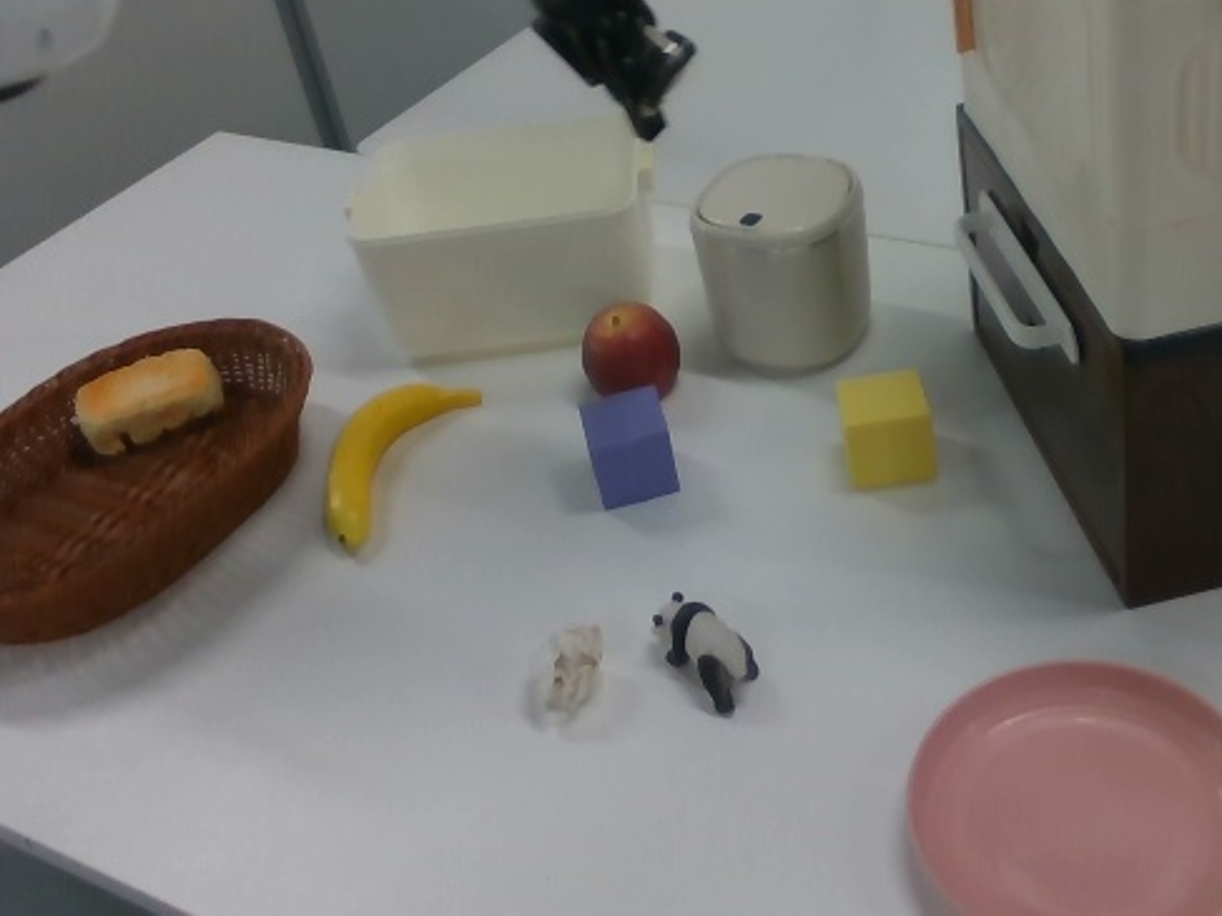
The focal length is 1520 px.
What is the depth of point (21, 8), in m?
0.598
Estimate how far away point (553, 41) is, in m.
1.013
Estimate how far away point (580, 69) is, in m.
1.019
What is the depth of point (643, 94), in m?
0.994
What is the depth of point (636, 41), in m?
0.953
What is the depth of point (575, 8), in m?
0.924
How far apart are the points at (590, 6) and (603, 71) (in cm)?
8.1
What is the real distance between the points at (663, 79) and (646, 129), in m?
0.079
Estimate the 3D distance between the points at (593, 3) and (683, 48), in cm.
6.5
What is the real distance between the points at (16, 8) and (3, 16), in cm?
0.6
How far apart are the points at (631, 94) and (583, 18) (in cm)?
8.4
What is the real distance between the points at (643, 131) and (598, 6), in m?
0.128
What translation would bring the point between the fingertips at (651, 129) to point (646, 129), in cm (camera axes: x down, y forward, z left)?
0.2, -1.6, 0.2
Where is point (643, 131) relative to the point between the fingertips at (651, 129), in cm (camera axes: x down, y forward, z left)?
0.4, -1.6, 0.4
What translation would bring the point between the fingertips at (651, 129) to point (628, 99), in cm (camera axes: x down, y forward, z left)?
-1.5, -4.2, 1.1
